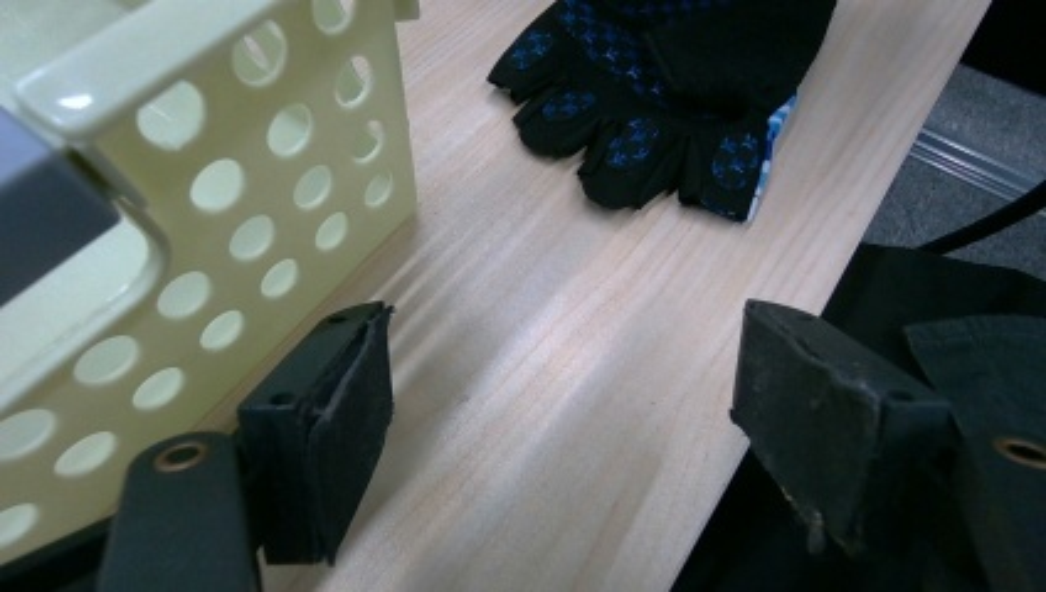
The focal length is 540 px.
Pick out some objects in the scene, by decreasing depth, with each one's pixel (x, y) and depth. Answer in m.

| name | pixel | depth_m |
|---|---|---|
| black fabric bag | [753, 538] | 0.208 |
| black fingerless glove | [635, 85] | 0.167 |
| cream plastic basket | [252, 156] | 0.086 |

